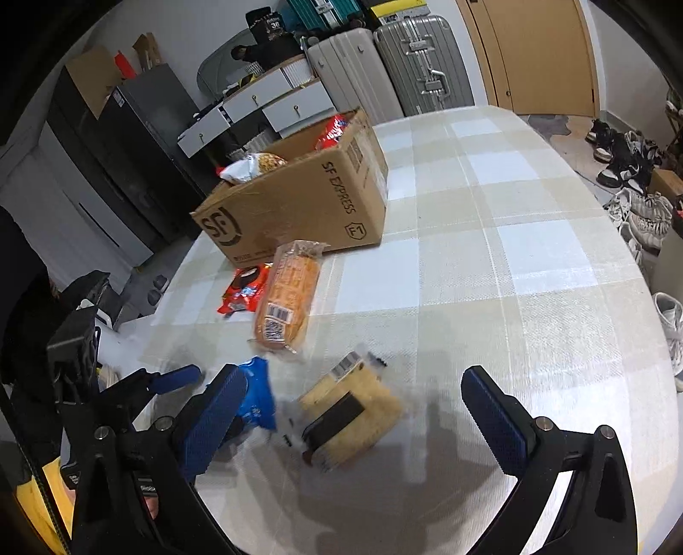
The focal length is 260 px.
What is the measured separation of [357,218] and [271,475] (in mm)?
246

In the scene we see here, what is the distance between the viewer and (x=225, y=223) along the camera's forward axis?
282 mm

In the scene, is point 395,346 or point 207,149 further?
point 207,149

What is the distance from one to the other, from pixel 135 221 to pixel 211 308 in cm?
282.5

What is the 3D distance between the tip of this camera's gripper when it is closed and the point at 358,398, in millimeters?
57

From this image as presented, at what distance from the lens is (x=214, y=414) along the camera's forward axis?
7.5 cm

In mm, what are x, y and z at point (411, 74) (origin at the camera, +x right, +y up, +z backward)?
(286, 1097, -924)

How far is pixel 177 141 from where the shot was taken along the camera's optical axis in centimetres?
123.7

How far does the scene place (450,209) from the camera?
26.7 cm

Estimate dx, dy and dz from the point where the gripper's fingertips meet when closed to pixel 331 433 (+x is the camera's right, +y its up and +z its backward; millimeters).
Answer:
(-17, -59, -35)

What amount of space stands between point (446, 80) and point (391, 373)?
55.39 inches

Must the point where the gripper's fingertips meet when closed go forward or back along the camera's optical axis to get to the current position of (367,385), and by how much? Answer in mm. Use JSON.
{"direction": "forward", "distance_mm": 48}

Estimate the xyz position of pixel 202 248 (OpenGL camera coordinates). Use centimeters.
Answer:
(-33.3, 10.4, -49.9)

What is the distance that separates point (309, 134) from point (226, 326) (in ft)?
0.962

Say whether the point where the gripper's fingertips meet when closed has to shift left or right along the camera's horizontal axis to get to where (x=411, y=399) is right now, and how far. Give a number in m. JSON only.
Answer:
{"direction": "right", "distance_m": 0.040}

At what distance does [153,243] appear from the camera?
7.479 ft

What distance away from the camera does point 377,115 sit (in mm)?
1161

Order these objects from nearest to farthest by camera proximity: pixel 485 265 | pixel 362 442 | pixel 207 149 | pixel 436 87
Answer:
pixel 362 442 < pixel 485 265 < pixel 436 87 < pixel 207 149

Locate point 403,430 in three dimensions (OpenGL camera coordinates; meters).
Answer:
(0.034, -0.092, -0.161)

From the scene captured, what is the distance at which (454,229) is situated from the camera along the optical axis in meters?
0.248

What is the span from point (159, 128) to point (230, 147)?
0.639 metres

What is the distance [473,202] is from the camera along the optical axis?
0.852 ft

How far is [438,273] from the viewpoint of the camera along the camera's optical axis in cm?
22.6

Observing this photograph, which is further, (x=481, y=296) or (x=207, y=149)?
(x=207, y=149)

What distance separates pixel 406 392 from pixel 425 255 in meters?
0.131

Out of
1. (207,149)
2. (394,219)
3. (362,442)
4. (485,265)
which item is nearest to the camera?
(362,442)

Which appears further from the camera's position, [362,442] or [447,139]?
[447,139]
